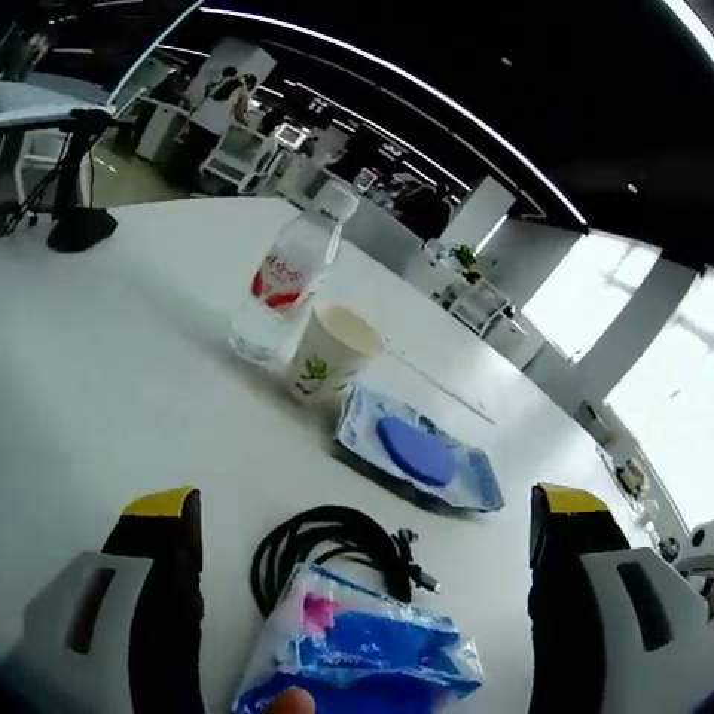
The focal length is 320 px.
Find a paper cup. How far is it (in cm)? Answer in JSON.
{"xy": [338, 345], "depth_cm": 25.1}
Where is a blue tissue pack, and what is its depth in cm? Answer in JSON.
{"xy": [384, 438], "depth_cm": 30.8}
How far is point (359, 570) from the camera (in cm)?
18.4
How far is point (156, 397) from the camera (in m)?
0.191
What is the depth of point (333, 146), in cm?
315.0
